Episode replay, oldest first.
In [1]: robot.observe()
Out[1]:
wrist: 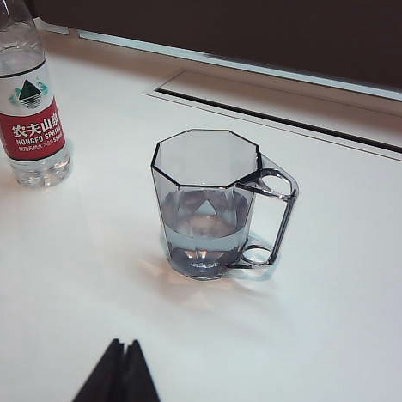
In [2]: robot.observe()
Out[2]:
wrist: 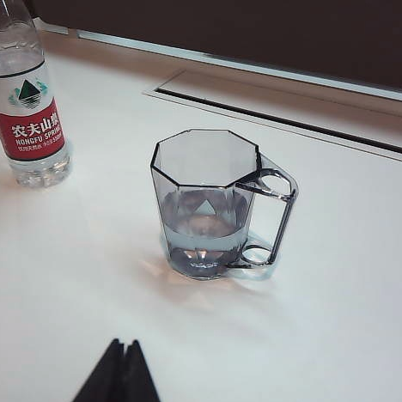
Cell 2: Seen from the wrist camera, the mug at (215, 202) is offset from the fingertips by 4.0 cm right.
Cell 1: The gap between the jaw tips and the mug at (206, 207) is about 18.0 cm.
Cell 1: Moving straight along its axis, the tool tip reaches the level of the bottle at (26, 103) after 30.4 cm.
